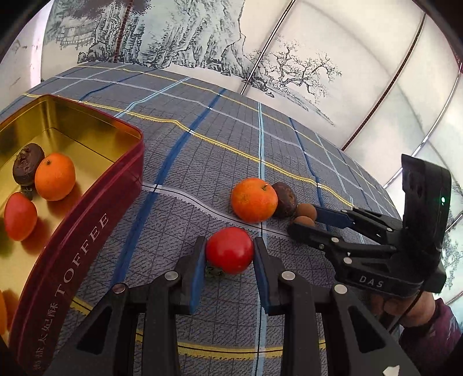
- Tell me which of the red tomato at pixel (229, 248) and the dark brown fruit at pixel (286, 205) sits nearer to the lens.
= red tomato
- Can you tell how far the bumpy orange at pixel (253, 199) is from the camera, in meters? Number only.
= 0.143
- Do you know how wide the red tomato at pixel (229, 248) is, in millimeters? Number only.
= 29
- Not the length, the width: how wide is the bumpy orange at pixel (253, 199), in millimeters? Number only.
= 40
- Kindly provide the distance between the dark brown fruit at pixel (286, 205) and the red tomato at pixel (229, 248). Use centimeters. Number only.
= 9.1
